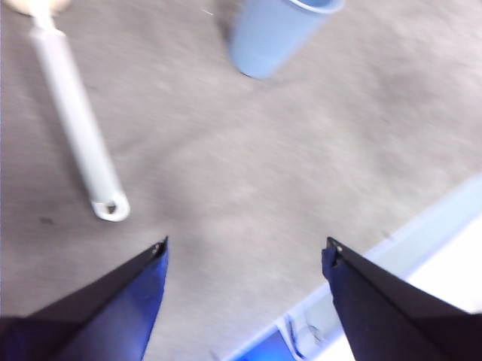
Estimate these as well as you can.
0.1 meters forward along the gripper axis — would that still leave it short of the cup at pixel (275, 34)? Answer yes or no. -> Yes
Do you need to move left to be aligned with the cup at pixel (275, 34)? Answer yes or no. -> No
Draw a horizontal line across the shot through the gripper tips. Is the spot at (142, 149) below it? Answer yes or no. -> No
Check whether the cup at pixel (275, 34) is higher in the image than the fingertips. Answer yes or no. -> Yes
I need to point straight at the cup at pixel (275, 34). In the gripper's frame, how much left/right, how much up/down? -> 0.027 meters to the right, 0.088 meters up
